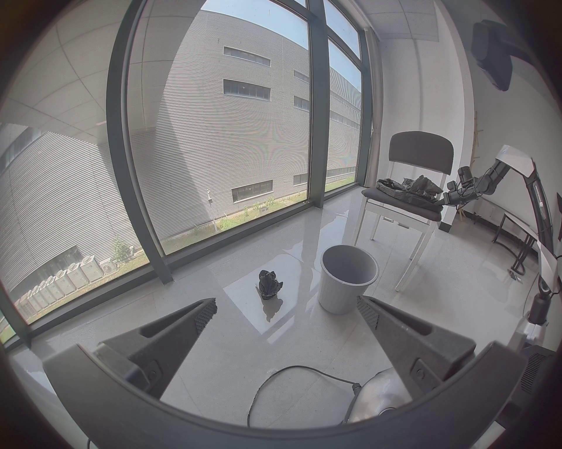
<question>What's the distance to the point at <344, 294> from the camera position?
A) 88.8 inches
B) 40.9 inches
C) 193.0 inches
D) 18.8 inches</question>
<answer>D</answer>
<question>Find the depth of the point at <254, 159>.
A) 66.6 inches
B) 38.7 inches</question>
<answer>B</answer>
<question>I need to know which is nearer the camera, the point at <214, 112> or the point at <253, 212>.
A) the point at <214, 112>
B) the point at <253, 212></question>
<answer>A</answer>
